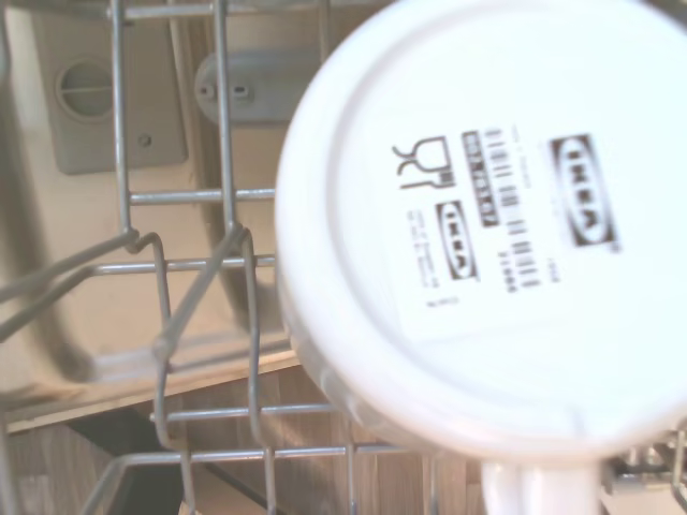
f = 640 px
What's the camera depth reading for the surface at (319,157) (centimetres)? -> 11.0 centimetres
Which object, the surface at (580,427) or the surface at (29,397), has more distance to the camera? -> The surface at (29,397)
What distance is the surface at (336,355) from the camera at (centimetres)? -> 10.7 centimetres
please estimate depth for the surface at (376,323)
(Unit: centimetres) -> 10.6 centimetres
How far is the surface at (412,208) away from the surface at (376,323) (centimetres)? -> 2.0 centimetres
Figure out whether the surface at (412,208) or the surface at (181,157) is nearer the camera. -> The surface at (412,208)
